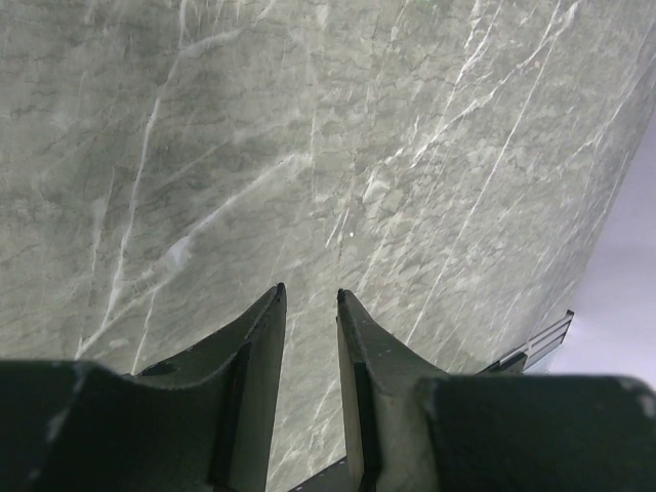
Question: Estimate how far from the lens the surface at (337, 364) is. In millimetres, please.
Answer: 336 millimetres

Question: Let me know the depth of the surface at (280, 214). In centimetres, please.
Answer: 23.7 centimetres

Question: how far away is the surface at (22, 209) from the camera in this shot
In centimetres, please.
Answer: 15.6 centimetres

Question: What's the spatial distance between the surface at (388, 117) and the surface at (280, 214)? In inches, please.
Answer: 3.8 inches

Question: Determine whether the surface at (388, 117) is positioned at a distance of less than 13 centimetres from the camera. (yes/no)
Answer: no

